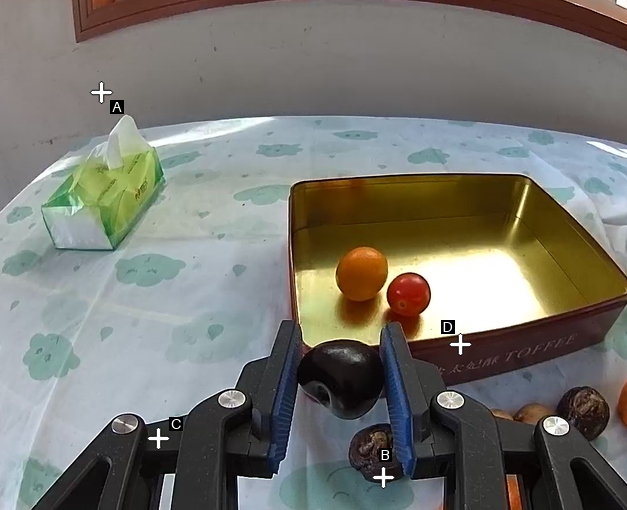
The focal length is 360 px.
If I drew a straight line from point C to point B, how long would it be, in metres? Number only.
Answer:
0.119
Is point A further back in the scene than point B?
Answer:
Yes
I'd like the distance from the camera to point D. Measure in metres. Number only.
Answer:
0.170
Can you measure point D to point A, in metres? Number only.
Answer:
0.896
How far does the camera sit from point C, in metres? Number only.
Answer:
0.073
